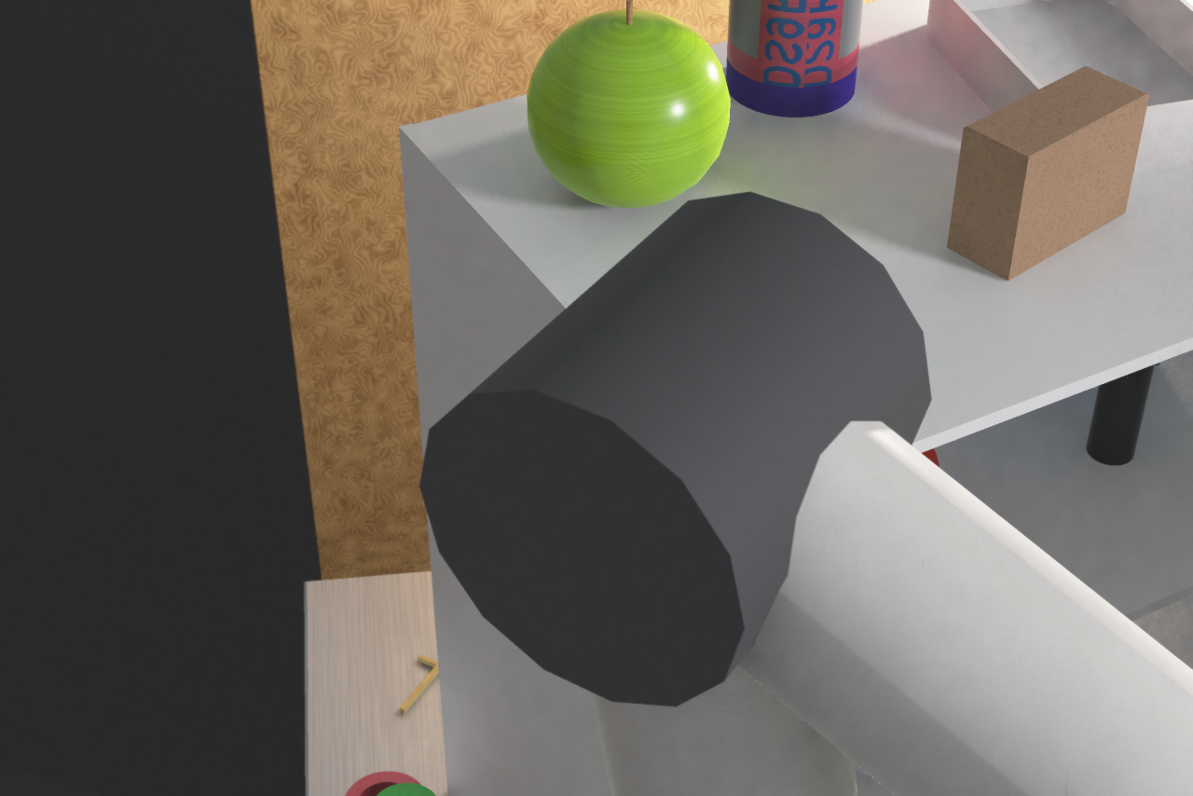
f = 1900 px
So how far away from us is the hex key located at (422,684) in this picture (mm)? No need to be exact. 1165 millimetres
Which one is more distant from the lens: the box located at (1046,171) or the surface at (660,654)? The box located at (1046,171)
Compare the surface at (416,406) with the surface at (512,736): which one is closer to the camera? The surface at (512,736)
